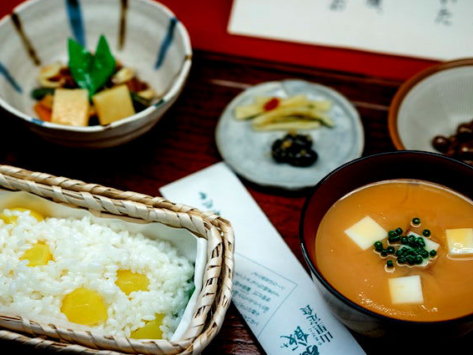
**Question:** How much jaw opening does the small round plate seen at (259,143) require? Answer in inches.
**Answer:** I'd say 3.6in.

**Question:** Estimate, in the real 3D scene, the distance from the black soup bowl seen at (421,172) to the small round plate seen at (259,143). Answer in inches.
**Answer:** It comes to 4.6in.

**Question:** Which is further off, the black soup bowl seen at (421,172) or the small round plate seen at (259,143)?
**Answer:** That's the small round plate.

